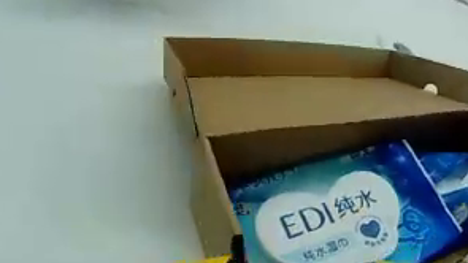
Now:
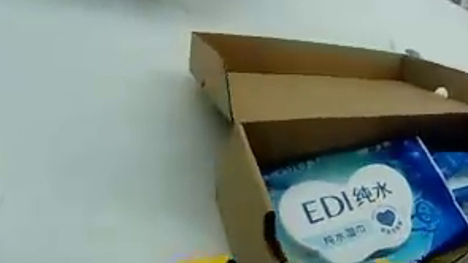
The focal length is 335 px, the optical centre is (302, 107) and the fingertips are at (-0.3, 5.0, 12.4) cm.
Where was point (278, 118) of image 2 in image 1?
[249, 129]
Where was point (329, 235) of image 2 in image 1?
[309, 250]
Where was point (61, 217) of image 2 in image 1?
[38, 232]
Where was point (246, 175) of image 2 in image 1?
[214, 193]
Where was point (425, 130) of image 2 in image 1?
[412, 132]
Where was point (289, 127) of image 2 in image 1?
[264, 137]
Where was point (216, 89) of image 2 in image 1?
[184, 101]
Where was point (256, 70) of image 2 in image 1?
[234, 74]
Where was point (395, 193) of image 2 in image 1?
[380, 202]
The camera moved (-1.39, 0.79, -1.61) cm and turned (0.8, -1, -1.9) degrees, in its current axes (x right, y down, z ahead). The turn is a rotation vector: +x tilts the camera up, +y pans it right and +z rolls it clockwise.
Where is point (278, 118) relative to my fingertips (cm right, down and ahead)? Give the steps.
Same point in image 1: (249, 129)
Lens distortion: small
With the camera's turn undone = (249, 129) rotated by (-0.8, 1, 1.9) degrees = (254, 132)
Shift in x = 254 − 278 = -24 px
Pixels from centre = 254 − 302 = -48 px
Depth = (focal length × move right − pixels from centre × move ahead) / shift = (335 × (-1.39) − (-48) × (-1.61)) / (-24) = (-465.65 − 77.28) / (-24) = -542.93 / (-24) = 22.6 cm
Right of the camera = (x − centre x) × depth / focal length = (278 − 302) × 22.6 / 335 = -1.6 cm
Down from the camera = (y − centre y) × depth / focal length = (118 − 107) × 22.6 / 335 = 0.7 cm
Offset = (right, down, depth) − fingertips = (-1.6, 0.7, 22.6) − (-0.3, 5.0, 12.4) = (-1.3, -4.3, 10.2) cm
If I closed now, would that point be between the fingertips? no
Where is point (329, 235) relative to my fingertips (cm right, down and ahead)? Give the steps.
Same point in image 1: (309, 250)
Lens distortion: too large to triangulate
Depth by eye ≈ 22.0 cm
Right of the camera ≈ 1.9 cm
Down from the camera ≈ 8.9 cm
Offset = (right, down, depth) − fingertips = (1.9, 8.9, 22.0) − (-0.3, 5.0, 12.4) = (2.2, 3.9, 9.6) cm
If I closed now, would that point be between the fingertips? no
